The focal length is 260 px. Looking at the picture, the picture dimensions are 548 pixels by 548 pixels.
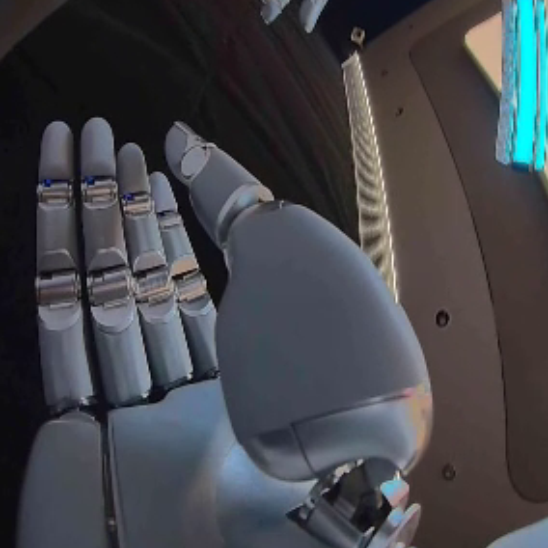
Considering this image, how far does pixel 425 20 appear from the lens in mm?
1835

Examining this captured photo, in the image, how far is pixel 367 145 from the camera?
1.939 meters

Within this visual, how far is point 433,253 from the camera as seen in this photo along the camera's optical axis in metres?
1.398

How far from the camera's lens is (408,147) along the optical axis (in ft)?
5.555

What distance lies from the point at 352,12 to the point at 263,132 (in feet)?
7.186

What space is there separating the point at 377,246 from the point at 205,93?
4.063ft

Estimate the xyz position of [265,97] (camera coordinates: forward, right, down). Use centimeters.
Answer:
(102.8, -2.6, -61.6)

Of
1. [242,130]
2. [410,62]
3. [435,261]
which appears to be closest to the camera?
[242,130]

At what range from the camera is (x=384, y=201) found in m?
1.711

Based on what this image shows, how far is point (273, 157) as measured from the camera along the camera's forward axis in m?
0.956

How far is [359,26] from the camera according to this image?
7.062 ft

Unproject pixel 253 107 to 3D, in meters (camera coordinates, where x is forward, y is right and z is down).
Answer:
(0.932, -0.071, -0.524)

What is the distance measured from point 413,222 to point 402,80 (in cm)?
115.4

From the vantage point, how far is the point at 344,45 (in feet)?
7.583

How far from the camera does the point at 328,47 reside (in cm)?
232.7

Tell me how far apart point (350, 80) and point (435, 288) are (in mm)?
1887

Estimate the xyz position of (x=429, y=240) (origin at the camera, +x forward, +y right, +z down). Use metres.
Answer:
(1.437, 0.944, -0.135)

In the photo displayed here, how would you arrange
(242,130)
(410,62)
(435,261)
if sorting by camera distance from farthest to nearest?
(410,62)
(435,261)
(242,130)

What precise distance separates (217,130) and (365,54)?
8.053 feet

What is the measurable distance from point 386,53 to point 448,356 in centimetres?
225.1

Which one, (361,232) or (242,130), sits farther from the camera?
(361,232)

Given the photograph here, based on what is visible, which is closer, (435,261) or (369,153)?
(435,261)
